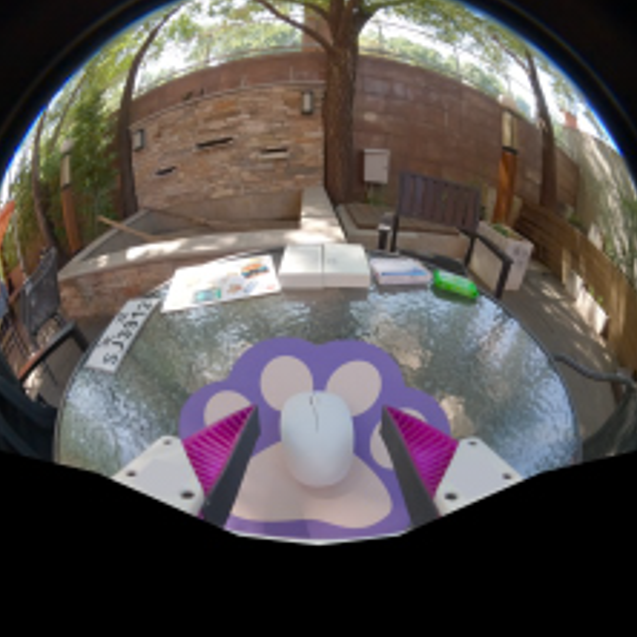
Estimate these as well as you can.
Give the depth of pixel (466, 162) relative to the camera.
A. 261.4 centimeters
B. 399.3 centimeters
A.
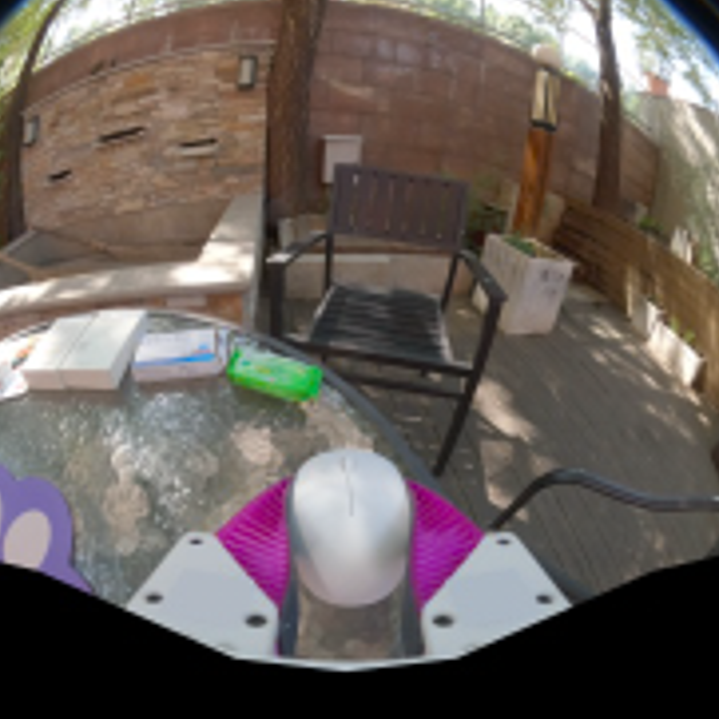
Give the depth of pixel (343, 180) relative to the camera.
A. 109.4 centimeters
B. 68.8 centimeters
A.
